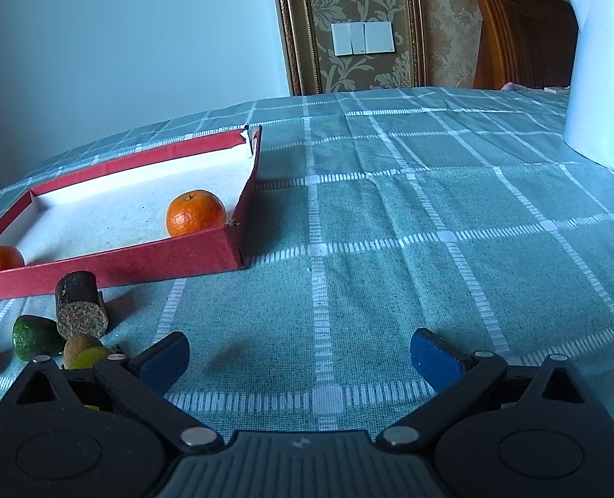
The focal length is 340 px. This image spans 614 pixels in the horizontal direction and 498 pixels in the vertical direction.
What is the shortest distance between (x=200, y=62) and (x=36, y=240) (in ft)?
2.186

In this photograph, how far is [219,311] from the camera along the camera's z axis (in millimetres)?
192

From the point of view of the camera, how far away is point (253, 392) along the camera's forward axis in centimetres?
14.6

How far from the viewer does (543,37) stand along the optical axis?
83.8cm

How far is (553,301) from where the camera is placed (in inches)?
6.38

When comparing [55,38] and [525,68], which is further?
[525,68]

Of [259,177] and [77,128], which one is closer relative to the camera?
[259,177]

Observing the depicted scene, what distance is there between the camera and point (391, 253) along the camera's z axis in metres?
0.215

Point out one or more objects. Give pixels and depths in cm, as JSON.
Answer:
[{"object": "cut cylinder", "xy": [81, 305], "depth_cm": 16.7}, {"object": "red tray", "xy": [97, 268], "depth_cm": 20.4}]

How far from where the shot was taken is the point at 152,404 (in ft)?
0.212

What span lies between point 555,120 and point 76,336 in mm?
659

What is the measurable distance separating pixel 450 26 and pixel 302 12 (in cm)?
51.4

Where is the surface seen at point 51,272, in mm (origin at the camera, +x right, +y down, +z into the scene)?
(-186, 16, 200)

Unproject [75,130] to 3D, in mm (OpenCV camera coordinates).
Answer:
(-626, -325, 742)

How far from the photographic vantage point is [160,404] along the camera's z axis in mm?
65

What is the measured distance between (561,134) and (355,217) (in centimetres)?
38.1

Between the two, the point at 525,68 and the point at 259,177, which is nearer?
the point at 259,177

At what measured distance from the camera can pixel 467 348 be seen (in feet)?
0.489
